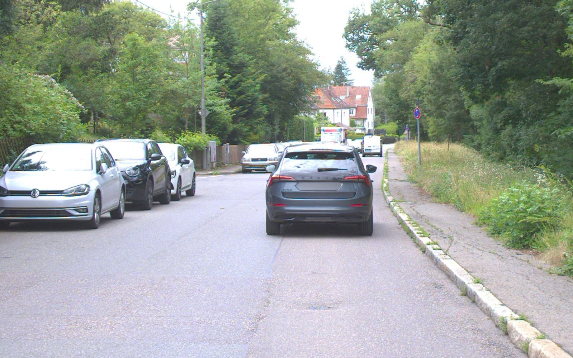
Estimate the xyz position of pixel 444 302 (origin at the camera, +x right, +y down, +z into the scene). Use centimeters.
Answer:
(150, 117, 1169)

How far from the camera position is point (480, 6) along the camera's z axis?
4081cm

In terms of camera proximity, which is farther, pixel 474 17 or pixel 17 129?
pixel 474 17

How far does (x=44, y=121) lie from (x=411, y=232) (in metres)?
11.9

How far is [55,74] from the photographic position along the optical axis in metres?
32.0

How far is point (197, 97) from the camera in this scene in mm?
64337

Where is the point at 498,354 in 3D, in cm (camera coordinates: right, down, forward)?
(152, 125, 880)

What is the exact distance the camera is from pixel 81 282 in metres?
12.8

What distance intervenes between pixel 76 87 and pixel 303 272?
22.3m

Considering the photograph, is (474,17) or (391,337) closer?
(391,337)

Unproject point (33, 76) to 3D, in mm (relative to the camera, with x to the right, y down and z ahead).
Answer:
(-6061, -2435, 29517)

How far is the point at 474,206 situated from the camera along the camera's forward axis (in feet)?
83.6

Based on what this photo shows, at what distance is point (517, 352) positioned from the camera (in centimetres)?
898

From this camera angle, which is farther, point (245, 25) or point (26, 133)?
point (245, 25)

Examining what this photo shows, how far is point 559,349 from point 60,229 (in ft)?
43.5

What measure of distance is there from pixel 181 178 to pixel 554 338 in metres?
22.0

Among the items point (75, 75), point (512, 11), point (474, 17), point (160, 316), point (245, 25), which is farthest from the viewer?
point (245, 25)

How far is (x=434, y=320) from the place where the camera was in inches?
407

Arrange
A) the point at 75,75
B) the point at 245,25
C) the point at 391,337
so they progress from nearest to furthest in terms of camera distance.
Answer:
the point at 391,337 < the point at 75,75 < the point at 245,25

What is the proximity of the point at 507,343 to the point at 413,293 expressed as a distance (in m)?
2.92

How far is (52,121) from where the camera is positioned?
95.8ft

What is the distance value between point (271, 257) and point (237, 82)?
188ft

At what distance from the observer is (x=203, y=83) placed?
58.7 metres
